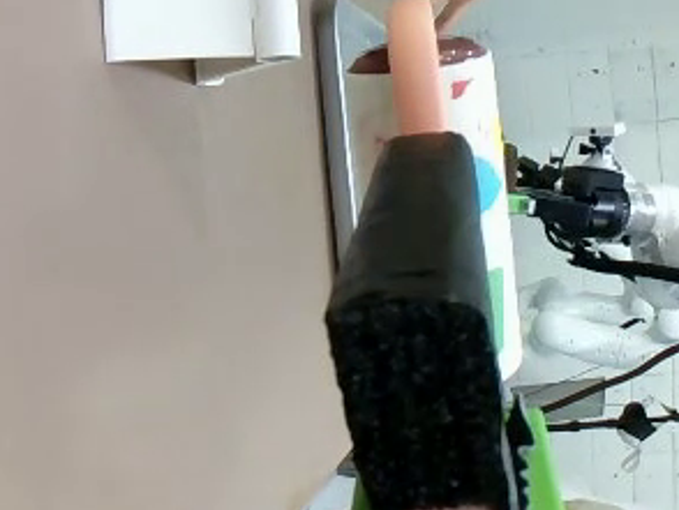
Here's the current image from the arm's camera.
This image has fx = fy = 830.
**Question:** The surface at (211,49) is how far from the camera, in centimetres?
**Answer:** 46.1 cm

**Question:** What's the depth to the surface at (107,326), in centimetres?
**Answer:** 43.2 cm

**Question:** Please determine whether the surface at (40,315) is closer to the camera than the surface at (116,8). Return a boolean.
**Answer:** true

**Question:** Can you tell me which is farther away, the surface at (322,213) or the surface at (652,40)?
**Answer:** the surface at (652,40)

